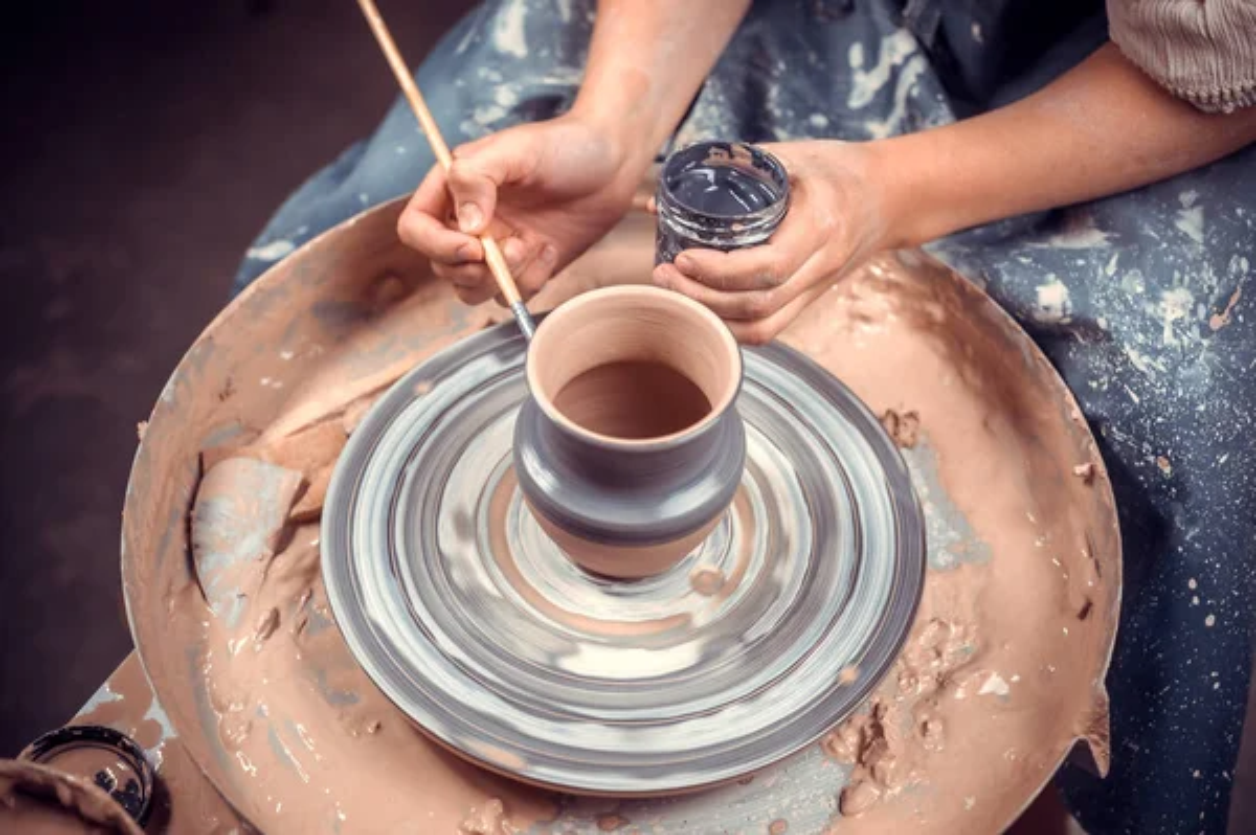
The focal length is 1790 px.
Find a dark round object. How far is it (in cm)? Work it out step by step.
Location: (599, 635)
Edge pixels: (323, 572), (917, 601)
Apparent size = √((917 − 323)² + (601 − 572)²) = 595 px
True size ≈ 30.2 cm
Depth = focal length × true size ÷ apparent size = 1790 × 30.2 ÷ 595 = 90.9 cm
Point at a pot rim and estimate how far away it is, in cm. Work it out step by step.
Location: (635, 442)
Edge pixels: (526, 369), (744, 371)
Apparent size = √((744 − 526)² + (371 − 369)²) = 218 px
True size ≈ 10.2 cm
Depth = focal length × true size ÷ apparent size = 1790 × 10.2 ÷ 218 = 83.8 cm
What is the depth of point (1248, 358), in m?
0.97
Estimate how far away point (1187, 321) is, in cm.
98.0
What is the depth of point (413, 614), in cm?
89.0
